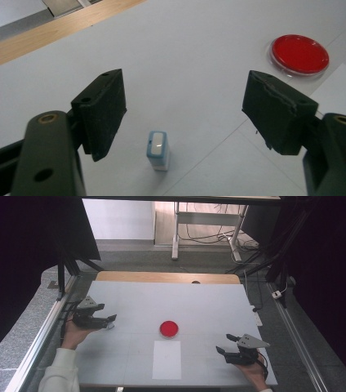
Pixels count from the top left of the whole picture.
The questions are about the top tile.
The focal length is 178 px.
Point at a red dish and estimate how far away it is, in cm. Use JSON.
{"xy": [299, 54], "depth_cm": 25.6}
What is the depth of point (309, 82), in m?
0.245
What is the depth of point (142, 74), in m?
0.256
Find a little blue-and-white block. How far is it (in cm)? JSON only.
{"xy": [158, 149], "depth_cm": 14.0}
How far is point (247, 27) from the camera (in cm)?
30.7
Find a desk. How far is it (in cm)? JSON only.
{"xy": [184, 52], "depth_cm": 27.7}
